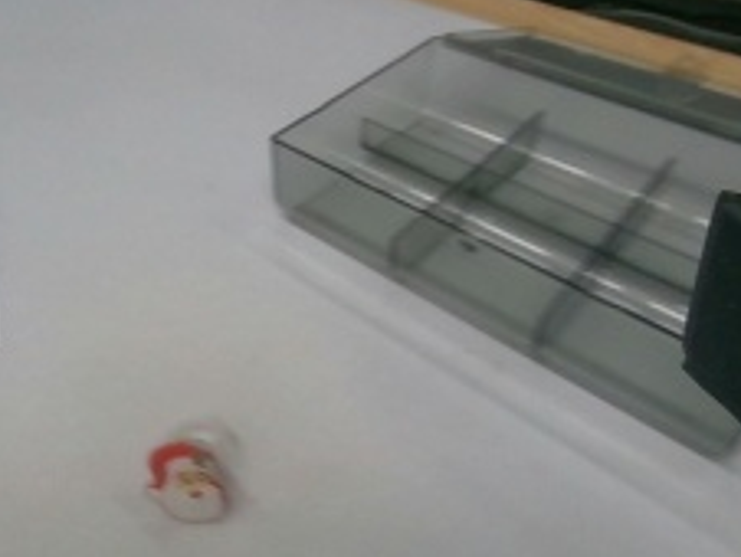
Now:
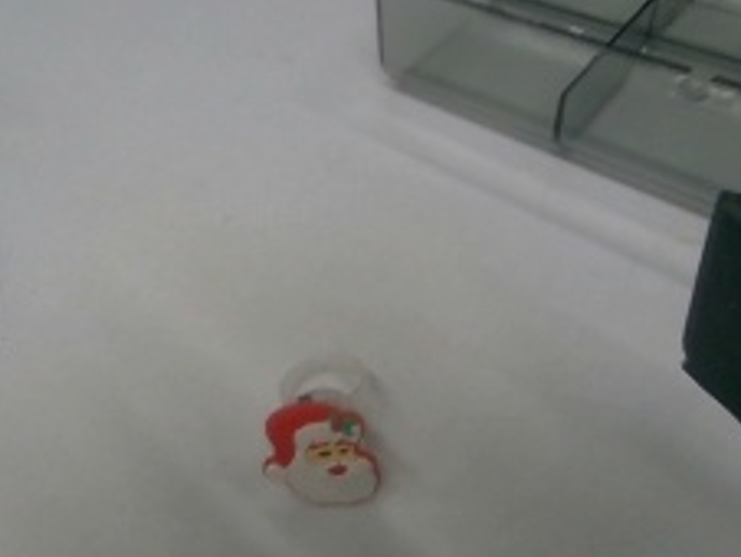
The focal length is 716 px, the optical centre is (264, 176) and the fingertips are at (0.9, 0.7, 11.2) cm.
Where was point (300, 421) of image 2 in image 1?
[171, 455]
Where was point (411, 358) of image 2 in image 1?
[264, 423]
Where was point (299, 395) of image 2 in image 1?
[176, 440]
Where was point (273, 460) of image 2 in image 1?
[151, 485]
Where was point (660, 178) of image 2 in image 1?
[462, 304]
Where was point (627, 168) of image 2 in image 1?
[442, 295]
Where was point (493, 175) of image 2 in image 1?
[349, 293]
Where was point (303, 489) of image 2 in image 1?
[171, 508]
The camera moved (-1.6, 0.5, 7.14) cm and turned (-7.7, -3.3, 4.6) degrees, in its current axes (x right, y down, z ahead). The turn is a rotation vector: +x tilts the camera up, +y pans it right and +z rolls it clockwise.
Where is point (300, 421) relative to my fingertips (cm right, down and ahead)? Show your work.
Match in image 1: (171, 455)
Lens distortion: small
With the camera's turn undone = (171, 455) rotated by (7.7, 3.3, -4.6) degrees = (234, 353)
Disparity in y = 353 - 421 = -68 px
Pixels from centre = 353 - 176 = 177 px
Depth = (focal length × move down - pixels from centre × move ahead) / disparity = (716 × 0.5 - 177 × 7.14) / (-68) = (358 - 1263.78) / (-68) = -905.78 / (-68) = 13.3 cm
Right of the camera = (x - centre x) × depth / focal length = (300 - 264) × 13.3 / 716 = 0.7 cm
Down from the camera = (y - centre y) × depth / focal length = (421 - 176) × 13.3 / 716 = 4.6 cm
Offset = (right, down, depth) - fingertips = (0.7, 4.6, 13.3) - (0.9, 0.7, 11.2) = (-0.2, 3.9, 2.1) cm
Between the fingers? no
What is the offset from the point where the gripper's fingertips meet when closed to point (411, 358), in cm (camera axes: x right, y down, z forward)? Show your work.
Match in image 1: (264, 423)
Lens distortion: small
With the camera's turn undone = (264, 423) rotated by (7.7, 3.3, -4.6) degrees = (320, 318)
Disparity in x = 320 - 411 = -91 px
Pixels from centre = 320 - 264 = 56 px
Depth = (focal length × move right - pixels from centre × move ahead) / disparity = (716 × (-1.6) - 56 × 7.14) / (-91) = (-1145.6 - 399.84) / (-91) = -1545.44 / (-91) = 17.0 cm
Right of the camera = (x - centre x) × depth / focal length = (411 - 264) × 17.0 / 716 = 3.5 cm
Down from the camera = (y - centre y) × depth / focal length = (358 - 176) × 17.0 / 716 = 4.3 cm
Offset = (right, down, depth) - fingertips = (3.5, 4.3, 17.0) - (0.9, 0.7, 11.2) = (2.6, 3.6, 5.8) cm
Between the fingers? no
